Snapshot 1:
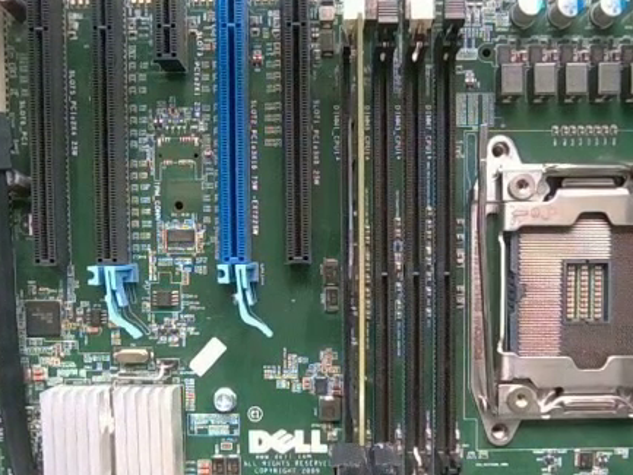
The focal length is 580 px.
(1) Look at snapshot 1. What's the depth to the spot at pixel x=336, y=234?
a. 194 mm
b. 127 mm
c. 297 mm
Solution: a.
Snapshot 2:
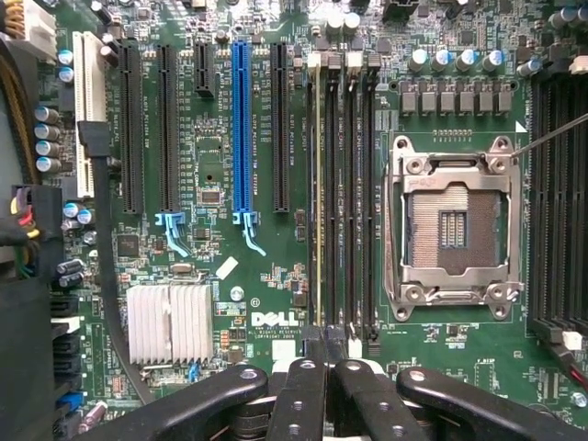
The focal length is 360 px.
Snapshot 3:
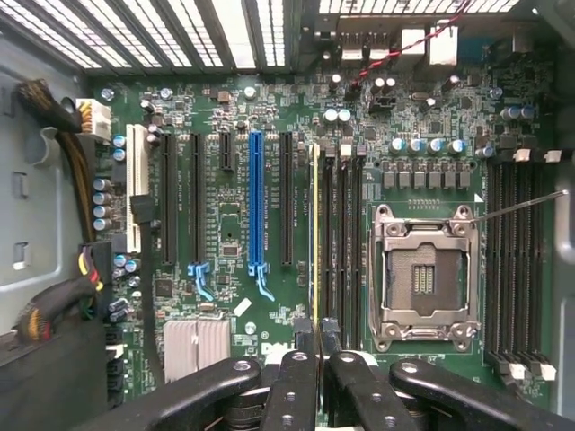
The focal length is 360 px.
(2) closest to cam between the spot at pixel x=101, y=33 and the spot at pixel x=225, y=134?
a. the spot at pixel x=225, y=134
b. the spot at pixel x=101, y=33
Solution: b.
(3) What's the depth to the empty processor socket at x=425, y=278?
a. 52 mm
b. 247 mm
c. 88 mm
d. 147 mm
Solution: b.
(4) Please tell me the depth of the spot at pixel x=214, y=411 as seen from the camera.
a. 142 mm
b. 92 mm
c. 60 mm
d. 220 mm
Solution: b.
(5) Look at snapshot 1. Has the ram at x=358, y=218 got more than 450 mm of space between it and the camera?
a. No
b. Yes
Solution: a.
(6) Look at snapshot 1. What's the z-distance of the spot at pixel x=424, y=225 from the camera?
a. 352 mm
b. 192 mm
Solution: b.
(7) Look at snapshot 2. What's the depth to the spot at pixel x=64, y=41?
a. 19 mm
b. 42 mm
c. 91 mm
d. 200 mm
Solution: d.
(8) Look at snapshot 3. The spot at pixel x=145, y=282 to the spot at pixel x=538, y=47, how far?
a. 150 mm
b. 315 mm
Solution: b.
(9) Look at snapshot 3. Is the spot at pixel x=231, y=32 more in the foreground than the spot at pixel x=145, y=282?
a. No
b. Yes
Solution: b.
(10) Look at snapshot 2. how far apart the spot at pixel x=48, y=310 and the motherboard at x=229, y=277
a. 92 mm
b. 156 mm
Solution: a.
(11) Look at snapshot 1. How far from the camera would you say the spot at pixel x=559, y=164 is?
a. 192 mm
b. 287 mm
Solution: a.
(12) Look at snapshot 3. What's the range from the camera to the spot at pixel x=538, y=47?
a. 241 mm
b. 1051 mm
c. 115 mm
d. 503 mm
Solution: a.
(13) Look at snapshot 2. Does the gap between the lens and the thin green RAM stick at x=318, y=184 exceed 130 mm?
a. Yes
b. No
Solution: a.
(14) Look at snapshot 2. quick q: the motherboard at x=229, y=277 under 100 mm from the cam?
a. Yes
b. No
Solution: b.
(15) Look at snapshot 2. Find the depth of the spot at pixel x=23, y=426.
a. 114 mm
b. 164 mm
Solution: b.
